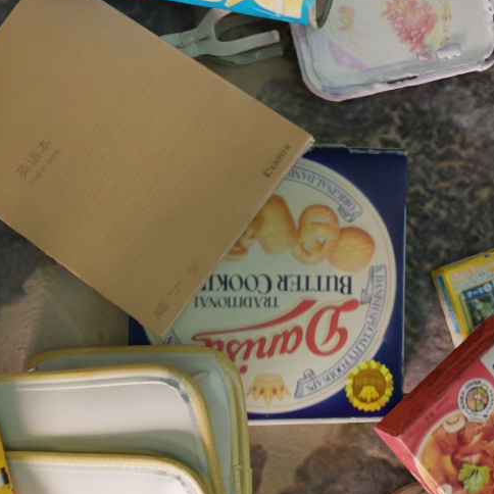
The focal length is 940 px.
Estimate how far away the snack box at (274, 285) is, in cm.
61.3
